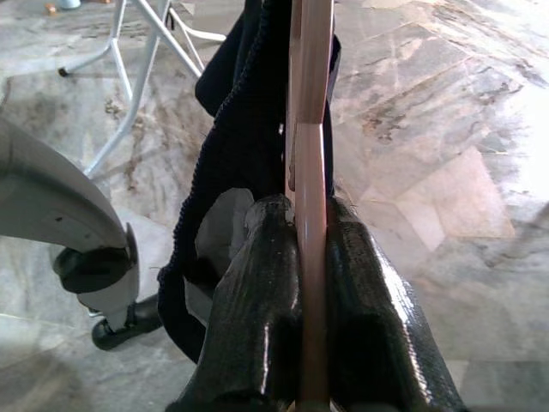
Input: Find the distance between the spot at pixel (174,388) and the camera.
Output: around 26.4 in
Input: Do you see a pink bar anywhere? (Y/N)
Output: Y
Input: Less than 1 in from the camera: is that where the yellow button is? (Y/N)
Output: not visible
Input: Judging from the image, how far is the spot at pixel (484,134) from the spot at pixel (407,137)?
Output: around 10.7 in
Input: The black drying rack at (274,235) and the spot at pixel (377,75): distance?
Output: no black drying rack visible
